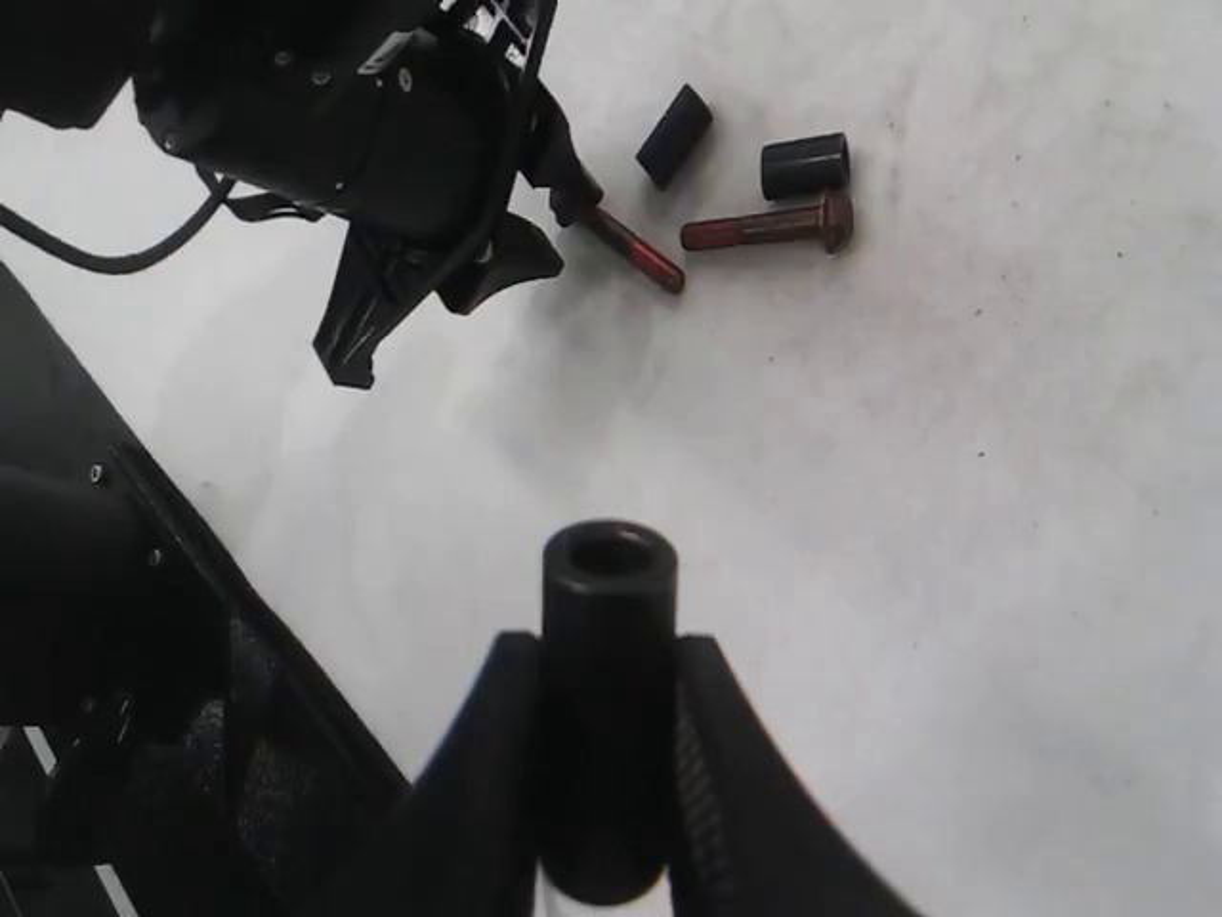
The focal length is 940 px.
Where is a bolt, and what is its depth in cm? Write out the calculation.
Position in the image: (825, 220)
Opposite edges: (695, 222), (852, 222)
Apparent span = 852 - 695 = 157 px
Physical span: about 5.9 cm
Distance = focal length * physical span / apparent span = 940 * 5.9 / 157 = 35.3 cm
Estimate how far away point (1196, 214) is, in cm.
27.8
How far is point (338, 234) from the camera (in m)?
0.445
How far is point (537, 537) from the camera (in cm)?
37.4
